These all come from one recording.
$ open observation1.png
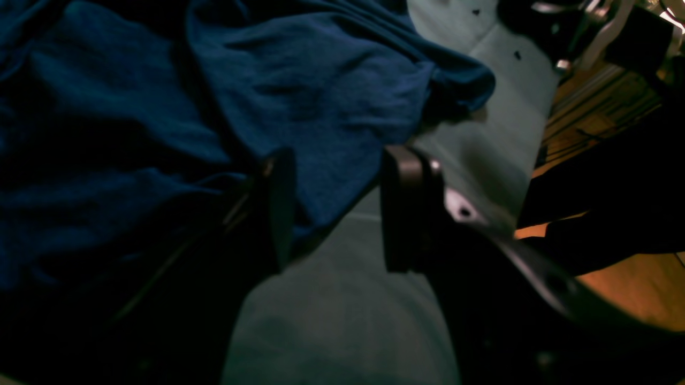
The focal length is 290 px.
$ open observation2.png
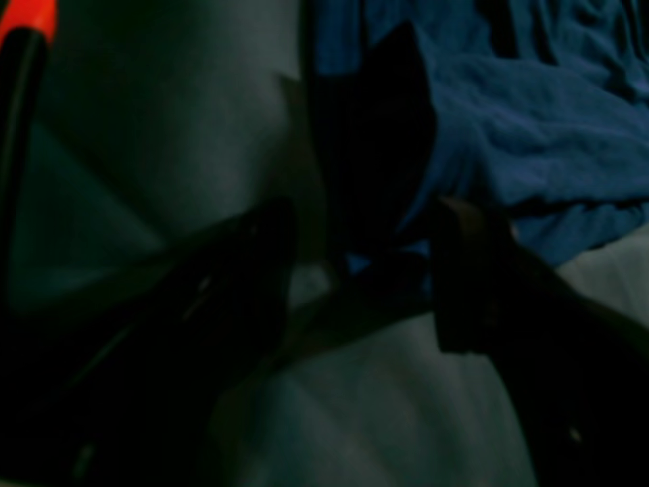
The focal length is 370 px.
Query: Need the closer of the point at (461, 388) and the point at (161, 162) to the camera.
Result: the point at (161, 162)
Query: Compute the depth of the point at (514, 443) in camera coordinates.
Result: approximately 17.0 cm
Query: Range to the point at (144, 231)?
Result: approximately 10.2 cm
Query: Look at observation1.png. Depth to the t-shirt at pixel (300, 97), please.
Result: approximately 23.3 cm
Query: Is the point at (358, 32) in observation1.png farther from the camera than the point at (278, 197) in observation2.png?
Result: yes
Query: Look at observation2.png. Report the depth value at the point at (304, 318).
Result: approximately 12.3 cm
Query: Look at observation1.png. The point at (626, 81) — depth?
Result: approximately 63.1 cm
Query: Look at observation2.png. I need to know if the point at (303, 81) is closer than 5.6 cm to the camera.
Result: no
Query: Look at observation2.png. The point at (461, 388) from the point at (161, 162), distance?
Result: approximately 14.2 cm
